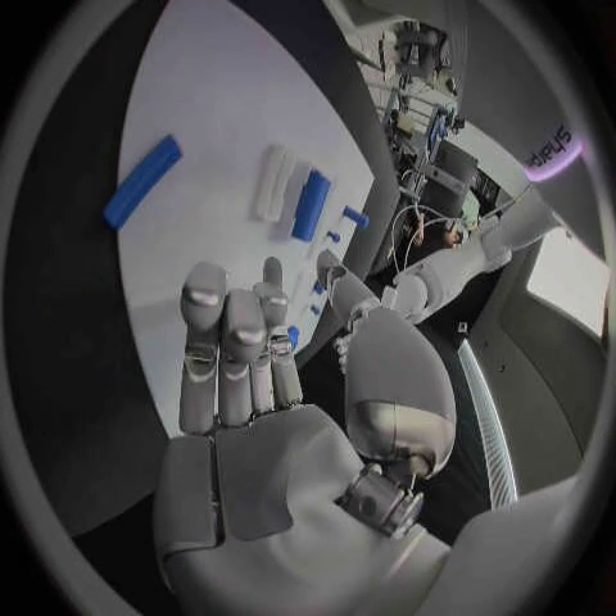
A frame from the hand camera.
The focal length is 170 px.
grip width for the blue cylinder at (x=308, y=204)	0.028 m
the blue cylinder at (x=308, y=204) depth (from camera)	0.170 m
